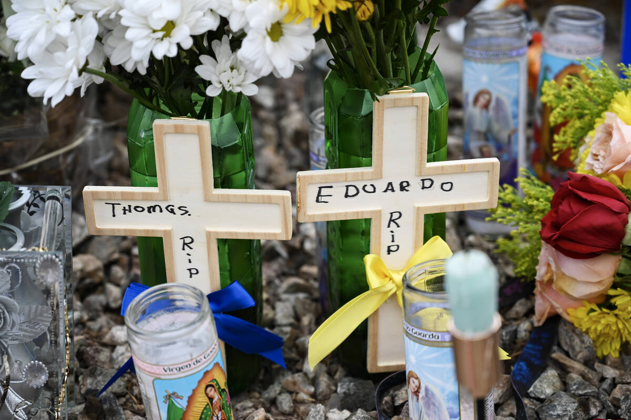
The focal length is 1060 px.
What does the memorial marker near (x=397, y=202) measure lengthwise? Round it. Tell me briefly.
I'd guess 21 centimetres.

I need the width of the memorial marker near (x=397, y=202). Round it. Tell me briefly.
The memorial marker near (x=397, y=202): about 15 centimetres.

The green glass bottle near (x=359, y=154) length? Round it. Tell me briefly.
Roughly 25 centimetres.

Teleop here, how wide is the mint green candle near (x=472, y=290) so I can set the jaws? Round it. Tell me briefly.
roughly 3 centimetres

Give me the range from the camera to the memorial marker near (x=397, y=202). Round it. Tell me briefly.
80 centimetres, roughly.

How wide does the glass candle jar near (x=495, y=97) measure? Round it. Tell me briefly.
It's about 6 centimetres across.

Roughly how long would you say the blue ribbon bow near (x=223, y=325) is? Round it. Tell me briefly.
13 centimetres, roughly.

